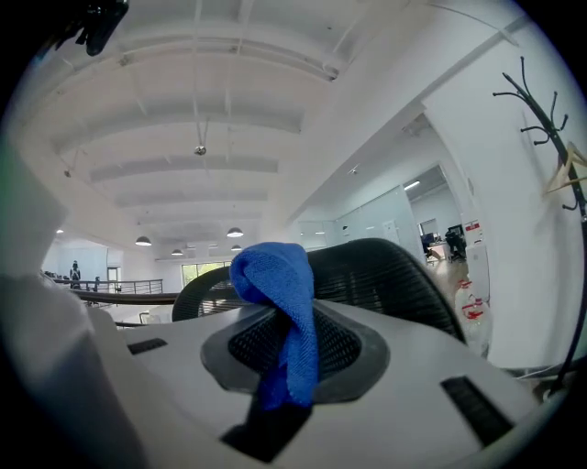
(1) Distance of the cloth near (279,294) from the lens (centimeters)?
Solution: 8.4
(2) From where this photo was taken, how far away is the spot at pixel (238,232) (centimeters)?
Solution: 395.5
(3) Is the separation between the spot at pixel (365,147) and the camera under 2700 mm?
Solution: yes
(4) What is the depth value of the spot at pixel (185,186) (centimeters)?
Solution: 316.5
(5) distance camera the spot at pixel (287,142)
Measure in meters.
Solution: 2.753
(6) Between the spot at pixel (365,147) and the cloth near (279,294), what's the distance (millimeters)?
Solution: 1692
